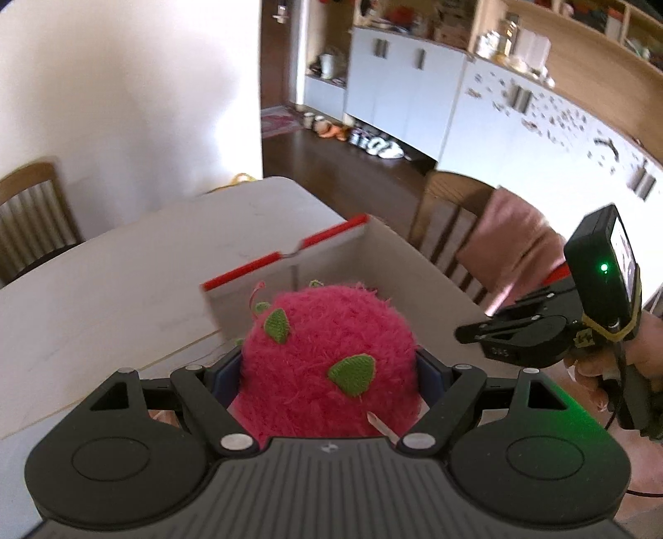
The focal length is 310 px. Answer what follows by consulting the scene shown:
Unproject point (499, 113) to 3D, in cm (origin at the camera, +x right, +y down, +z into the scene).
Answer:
(96.0, -90.8, 135.4)

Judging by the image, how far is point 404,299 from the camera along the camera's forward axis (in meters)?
0.338

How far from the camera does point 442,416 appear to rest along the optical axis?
6.6cm

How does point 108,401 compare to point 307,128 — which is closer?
point 108,401

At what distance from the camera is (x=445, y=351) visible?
310 mm

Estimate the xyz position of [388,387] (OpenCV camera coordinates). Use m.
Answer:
(0.023, 0.041, 0.109)

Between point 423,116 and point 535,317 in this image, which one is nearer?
point 535,317

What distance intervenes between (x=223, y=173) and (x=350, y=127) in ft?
5.004

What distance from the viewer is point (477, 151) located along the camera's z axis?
1.601 meters

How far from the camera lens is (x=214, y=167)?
1.195 m

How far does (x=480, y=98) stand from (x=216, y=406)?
1920 mm

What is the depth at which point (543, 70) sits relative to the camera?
1158 mm

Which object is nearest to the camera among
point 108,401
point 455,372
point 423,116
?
point 108,401

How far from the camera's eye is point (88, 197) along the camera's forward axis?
87.2 centimetres

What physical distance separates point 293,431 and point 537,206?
1.846 metres

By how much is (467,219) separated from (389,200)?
3.774ft

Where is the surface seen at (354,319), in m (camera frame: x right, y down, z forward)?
(0.011, 0.017, 0.124)

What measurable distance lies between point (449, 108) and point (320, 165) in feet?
3.154

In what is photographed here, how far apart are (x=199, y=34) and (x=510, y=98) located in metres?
1.522

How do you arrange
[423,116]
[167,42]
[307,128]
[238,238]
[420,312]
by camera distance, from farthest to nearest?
[307,128] → [423,116] → [167,42] → [238,238] → [420,312]

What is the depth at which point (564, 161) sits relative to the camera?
117.8cm

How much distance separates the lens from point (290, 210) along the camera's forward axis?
20.15 inches
